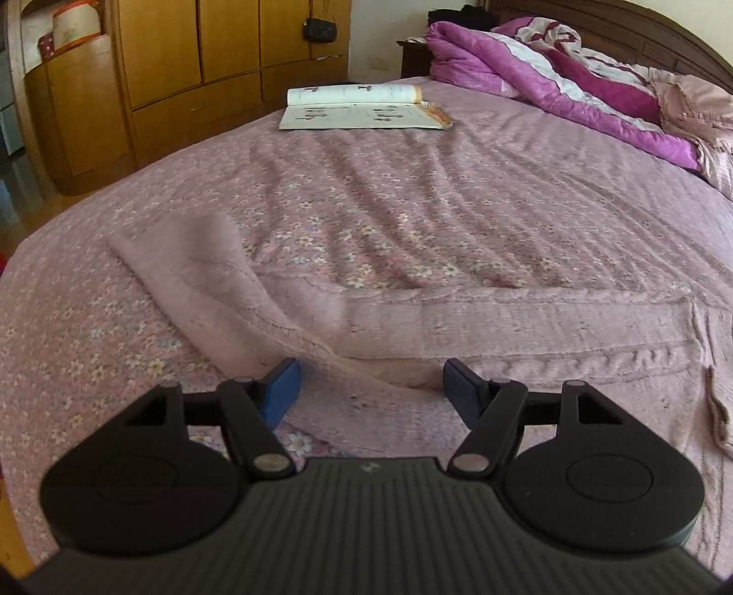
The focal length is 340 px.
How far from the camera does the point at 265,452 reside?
0.206 feet

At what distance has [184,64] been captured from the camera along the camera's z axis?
120.9 cm

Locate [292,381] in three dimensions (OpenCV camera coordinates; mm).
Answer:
(-31, 39, 129)

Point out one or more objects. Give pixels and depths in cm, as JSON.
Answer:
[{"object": "open book", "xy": [361, 107], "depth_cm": 55.8}]

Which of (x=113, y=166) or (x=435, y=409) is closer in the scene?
(x=435, y=409)

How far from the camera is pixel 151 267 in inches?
8.33

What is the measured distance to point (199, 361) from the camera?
0.535 feet

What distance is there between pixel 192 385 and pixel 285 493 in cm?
12.7

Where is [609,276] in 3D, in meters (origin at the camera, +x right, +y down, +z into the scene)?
(0.208, -0.006, 0.246)

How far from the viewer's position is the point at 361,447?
0.139 m

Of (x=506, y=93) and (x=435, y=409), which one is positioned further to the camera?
(x=506, y=93)

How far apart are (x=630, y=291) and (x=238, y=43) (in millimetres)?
1945

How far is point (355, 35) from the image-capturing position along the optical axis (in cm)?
194.7

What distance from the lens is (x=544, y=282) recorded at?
9.16 inches

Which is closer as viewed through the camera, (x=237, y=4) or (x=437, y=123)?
(x=437, y=123)

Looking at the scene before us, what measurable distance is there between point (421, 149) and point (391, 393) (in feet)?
1.103

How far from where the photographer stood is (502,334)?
19.2 centimetres

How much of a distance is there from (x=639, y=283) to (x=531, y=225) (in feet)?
0.403
